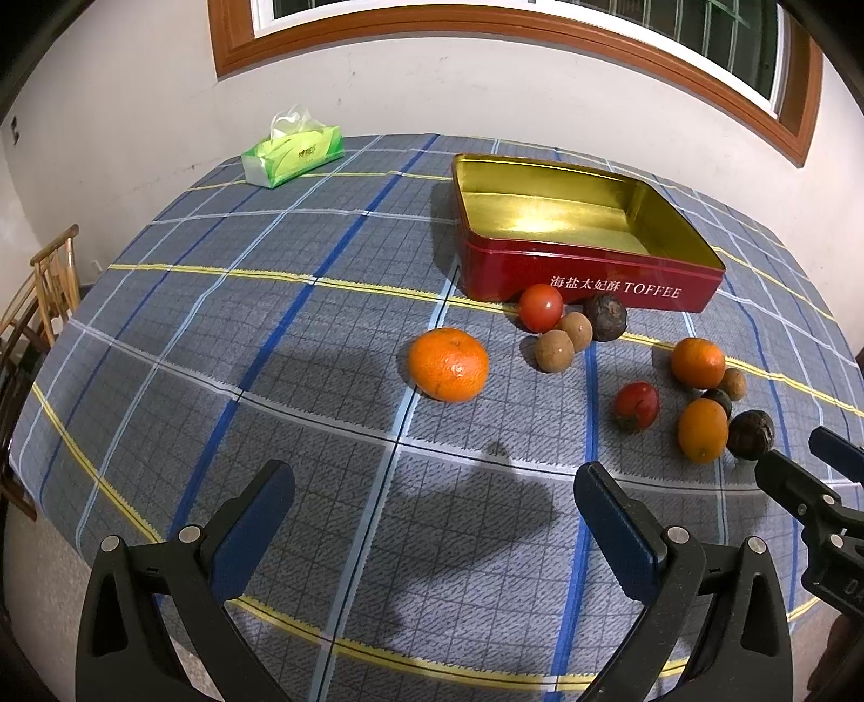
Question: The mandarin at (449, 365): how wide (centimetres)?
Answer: It measures about 4.1 centimetres.

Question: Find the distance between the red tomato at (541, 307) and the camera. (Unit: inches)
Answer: Roughly 7.7 inches from the viewpoint.

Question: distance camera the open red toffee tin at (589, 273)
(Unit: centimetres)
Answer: It's about 20.4 centimetres away.

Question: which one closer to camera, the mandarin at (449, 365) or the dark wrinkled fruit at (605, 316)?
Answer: It's the mandarin.

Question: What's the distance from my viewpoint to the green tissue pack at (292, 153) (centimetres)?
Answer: Maybe 35.5 centimetres.

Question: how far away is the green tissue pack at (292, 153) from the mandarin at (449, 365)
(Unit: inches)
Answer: Best guess: 15.8 inches.

